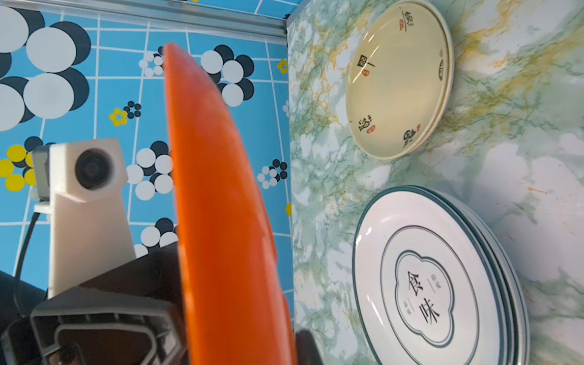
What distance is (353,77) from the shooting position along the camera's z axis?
0.418m

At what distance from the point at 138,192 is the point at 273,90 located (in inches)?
13.14

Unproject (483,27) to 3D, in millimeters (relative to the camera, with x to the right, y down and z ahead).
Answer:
(157, -120, 289)

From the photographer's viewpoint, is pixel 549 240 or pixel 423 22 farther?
pixel 423 22

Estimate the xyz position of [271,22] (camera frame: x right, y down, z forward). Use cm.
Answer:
(-4.5, -31.9, 70.3)

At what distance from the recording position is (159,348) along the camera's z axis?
0.424ft

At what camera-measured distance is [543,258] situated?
256 millimetres

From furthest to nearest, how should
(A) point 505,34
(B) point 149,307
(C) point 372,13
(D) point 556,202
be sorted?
(C) point 372,13 > (A) point 505,34 > (D) point 556,202 > (B) point 149,307

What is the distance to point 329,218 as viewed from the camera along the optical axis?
50.2cm

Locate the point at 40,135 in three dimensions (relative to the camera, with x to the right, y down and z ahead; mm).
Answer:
(-434, -76, 547)

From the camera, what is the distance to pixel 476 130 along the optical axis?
297mm

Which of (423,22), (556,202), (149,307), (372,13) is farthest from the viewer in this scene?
(372,13)

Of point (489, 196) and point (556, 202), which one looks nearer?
point (556, 202)

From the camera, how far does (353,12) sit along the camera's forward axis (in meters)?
0.446

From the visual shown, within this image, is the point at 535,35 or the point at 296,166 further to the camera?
the point at 296,166

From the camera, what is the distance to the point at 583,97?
0.230 meters

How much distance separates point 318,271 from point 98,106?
0.469m

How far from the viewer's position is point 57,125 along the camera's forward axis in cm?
55.7

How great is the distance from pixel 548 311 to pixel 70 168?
315mm

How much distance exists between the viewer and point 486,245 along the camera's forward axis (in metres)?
0.258

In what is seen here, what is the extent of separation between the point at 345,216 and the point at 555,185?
0.814 ft

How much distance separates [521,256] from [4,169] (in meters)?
0.697

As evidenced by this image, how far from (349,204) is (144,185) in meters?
0.382
